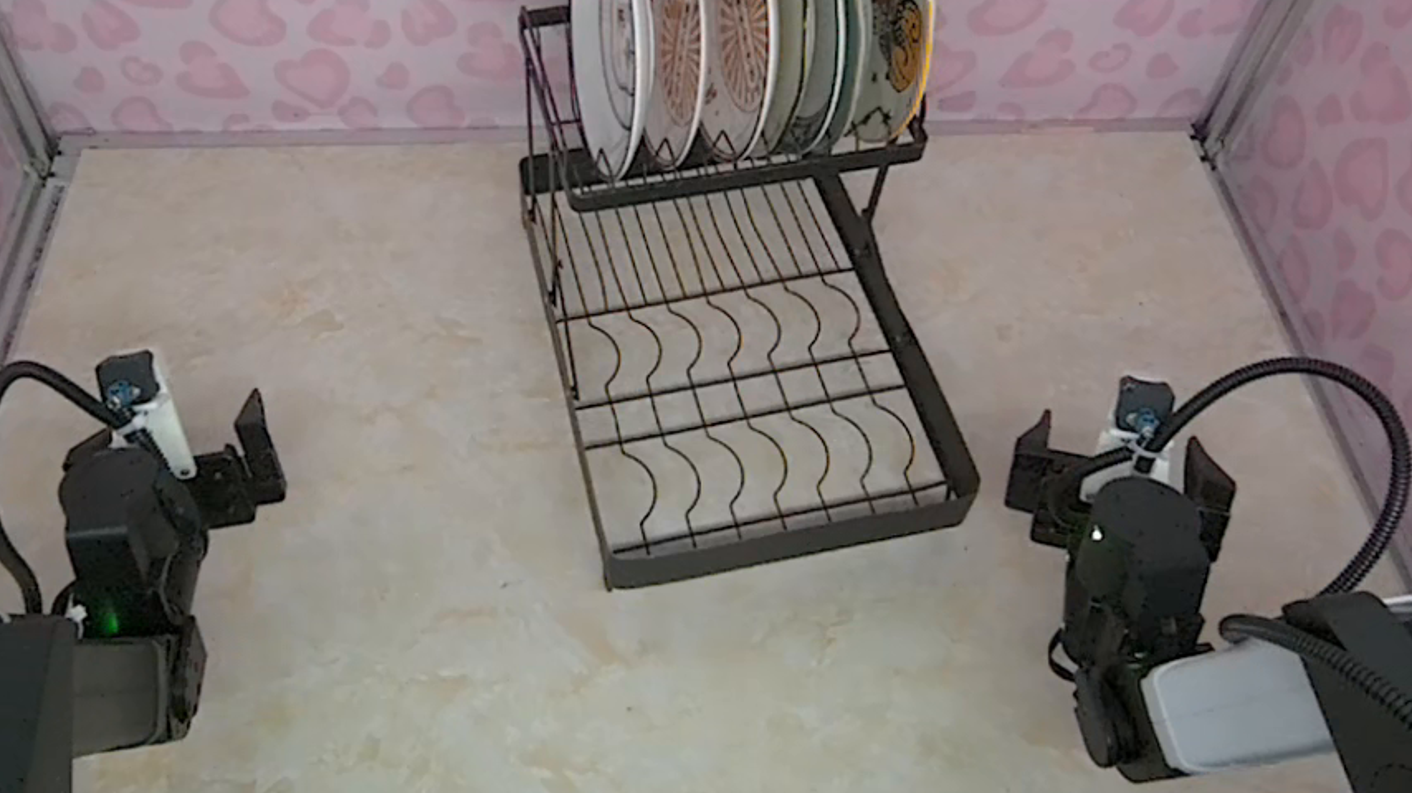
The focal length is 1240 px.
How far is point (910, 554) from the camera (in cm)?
94.2
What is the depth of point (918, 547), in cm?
94.5
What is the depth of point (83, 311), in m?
1.12
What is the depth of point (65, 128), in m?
1.27
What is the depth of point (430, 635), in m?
0.91
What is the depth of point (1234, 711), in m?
0.62
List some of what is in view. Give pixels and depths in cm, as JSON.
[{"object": "white plate black cloud outline", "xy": [599, 53], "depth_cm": 94.7}, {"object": "cream plum blossom plate", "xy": [784, 113], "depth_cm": 83.7}, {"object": "mint green flower plate", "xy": [829, 104], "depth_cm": 84.1}, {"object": "white plate dark green rim", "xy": [824, 101], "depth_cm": 84.0}, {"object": "white star cat plate", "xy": [901, 32], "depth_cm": 86.8}, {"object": "black wire dish rack", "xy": [753, 374], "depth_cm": 103.0}]
